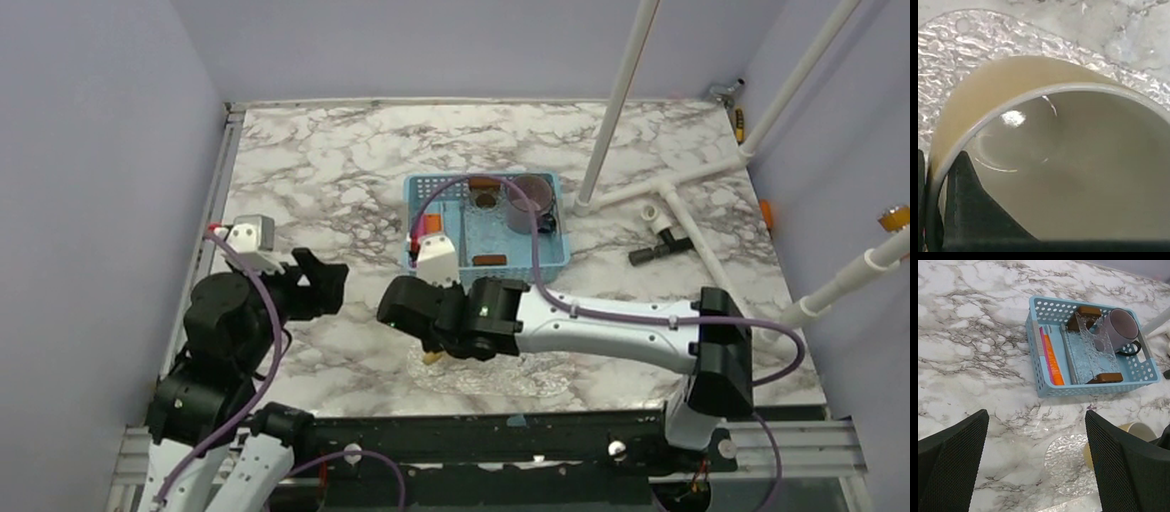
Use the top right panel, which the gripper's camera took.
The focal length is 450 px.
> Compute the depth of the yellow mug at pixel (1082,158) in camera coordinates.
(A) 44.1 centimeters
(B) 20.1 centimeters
B
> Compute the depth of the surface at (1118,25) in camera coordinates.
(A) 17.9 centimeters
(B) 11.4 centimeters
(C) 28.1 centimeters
C
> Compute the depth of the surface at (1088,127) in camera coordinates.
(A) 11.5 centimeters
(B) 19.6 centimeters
B
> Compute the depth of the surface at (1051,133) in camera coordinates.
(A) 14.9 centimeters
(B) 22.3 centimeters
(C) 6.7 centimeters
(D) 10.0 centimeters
B
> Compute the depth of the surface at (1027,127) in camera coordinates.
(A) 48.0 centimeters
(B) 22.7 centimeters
B
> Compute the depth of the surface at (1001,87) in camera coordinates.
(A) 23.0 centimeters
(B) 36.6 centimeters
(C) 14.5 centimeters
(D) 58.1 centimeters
C
